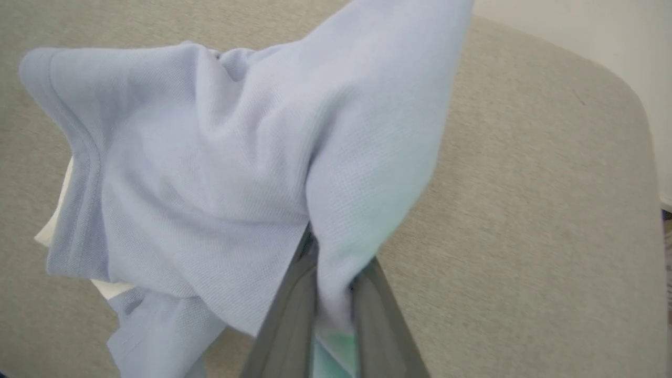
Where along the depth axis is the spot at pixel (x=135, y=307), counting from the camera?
15.9 cm
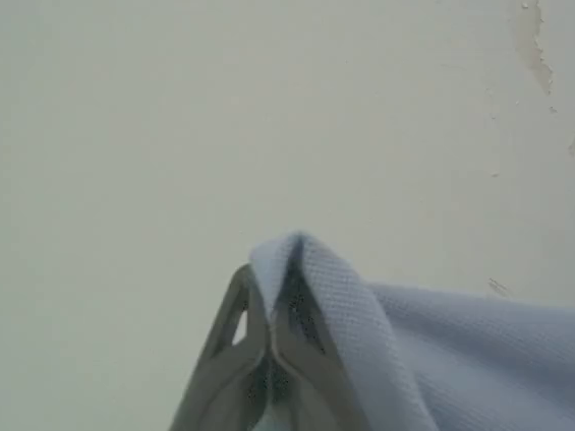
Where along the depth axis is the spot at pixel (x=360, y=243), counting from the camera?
34.1 cm
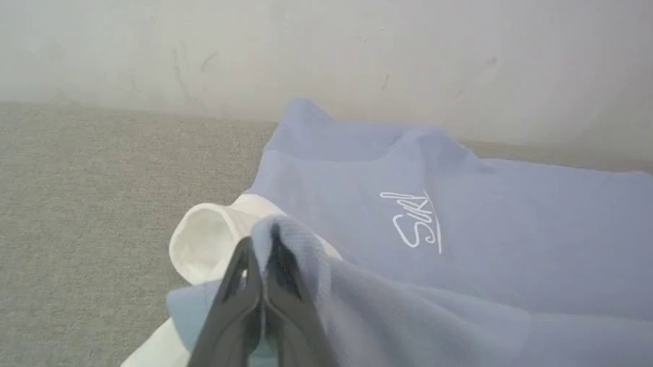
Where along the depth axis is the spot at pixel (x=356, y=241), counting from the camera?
25.8 cm
